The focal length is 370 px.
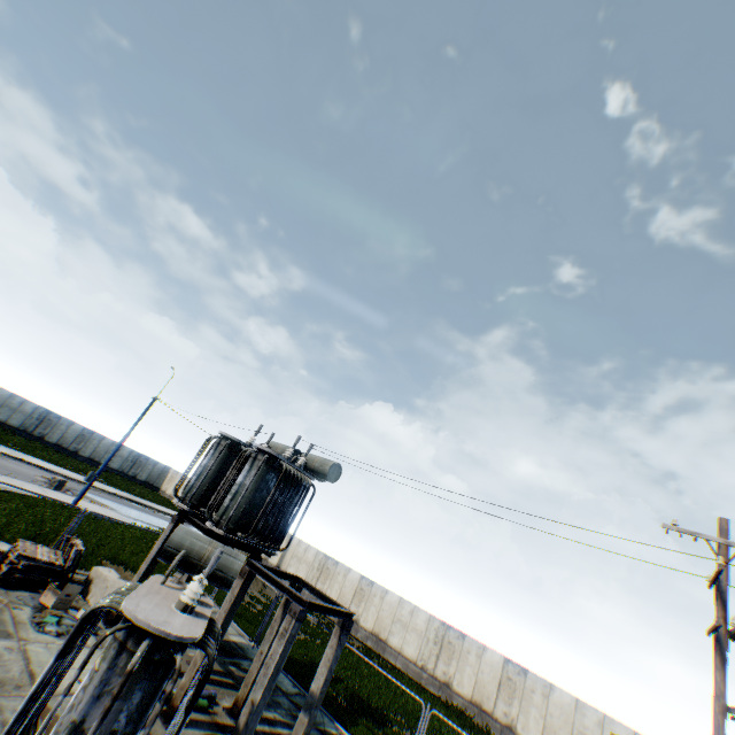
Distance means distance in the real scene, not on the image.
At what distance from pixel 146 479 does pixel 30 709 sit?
49.0 metres

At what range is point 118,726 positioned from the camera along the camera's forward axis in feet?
17.2

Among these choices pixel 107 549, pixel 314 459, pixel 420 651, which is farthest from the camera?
pixel 420 651

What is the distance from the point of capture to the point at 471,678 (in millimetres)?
21484

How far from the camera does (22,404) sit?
38031 millimetres

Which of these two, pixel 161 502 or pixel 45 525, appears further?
pixel 161 502

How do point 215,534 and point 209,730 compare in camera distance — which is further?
point 215,534

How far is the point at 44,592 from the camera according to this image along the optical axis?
37.5 feet

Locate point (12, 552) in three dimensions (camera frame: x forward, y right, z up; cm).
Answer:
(1155, -1118, -583)

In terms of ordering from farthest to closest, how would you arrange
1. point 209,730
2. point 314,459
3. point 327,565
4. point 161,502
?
1. point 161,502
2. point 327,565
3. point 314,459
4. point 209,730

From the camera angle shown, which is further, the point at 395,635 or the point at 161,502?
the point at 161,502

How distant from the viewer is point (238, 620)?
17.6m

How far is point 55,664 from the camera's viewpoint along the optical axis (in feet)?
18.3

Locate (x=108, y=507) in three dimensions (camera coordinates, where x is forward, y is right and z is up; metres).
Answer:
(26.92, -18.97, -10.22)

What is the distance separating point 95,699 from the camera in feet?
17.2

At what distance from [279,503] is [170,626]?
689cm

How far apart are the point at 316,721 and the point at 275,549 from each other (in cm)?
571

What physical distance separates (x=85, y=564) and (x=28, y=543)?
141 inches

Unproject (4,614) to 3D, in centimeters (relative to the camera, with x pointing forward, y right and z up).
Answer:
(944, -933, -636)

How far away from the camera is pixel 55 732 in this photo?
5.16 m

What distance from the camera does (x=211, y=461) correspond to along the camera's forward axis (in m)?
13.5

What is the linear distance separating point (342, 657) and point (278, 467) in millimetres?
14026

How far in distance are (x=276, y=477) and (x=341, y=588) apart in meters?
20.9
